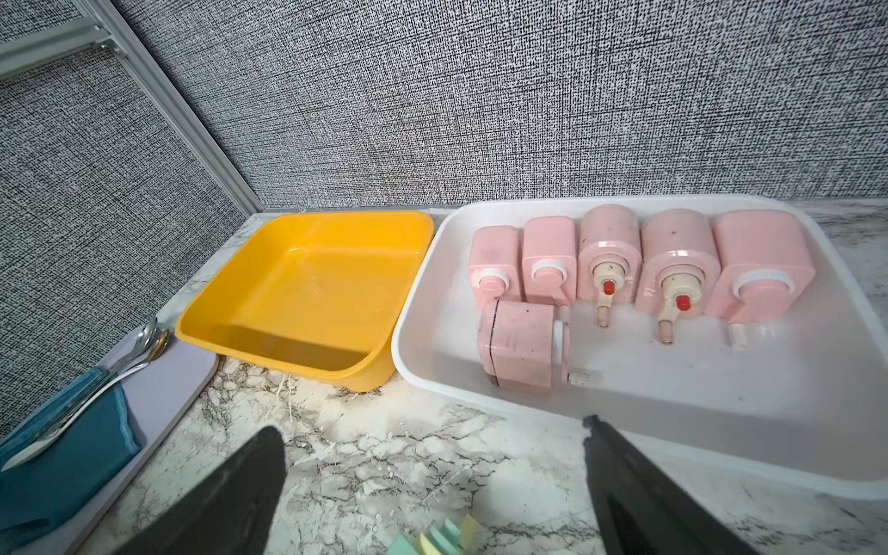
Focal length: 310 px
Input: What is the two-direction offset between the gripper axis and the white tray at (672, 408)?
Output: right 20.7 centimeters; down 13.3 centimeters
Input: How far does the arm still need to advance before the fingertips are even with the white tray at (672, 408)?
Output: 13.0 centimeters
